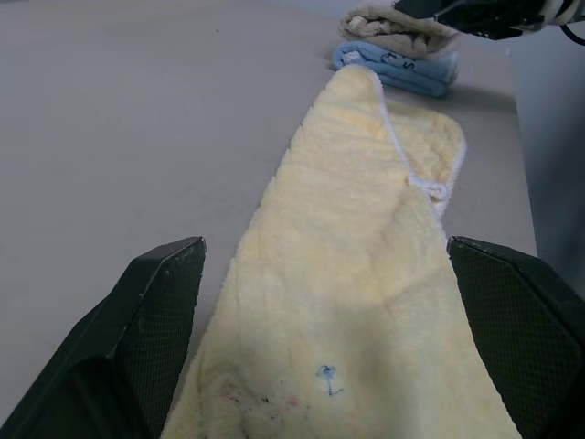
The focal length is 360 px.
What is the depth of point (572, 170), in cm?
86.0
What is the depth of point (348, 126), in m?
0.33
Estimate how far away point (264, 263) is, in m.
0.19
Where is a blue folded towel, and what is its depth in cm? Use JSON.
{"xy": [402, 68], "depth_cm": 44.7}
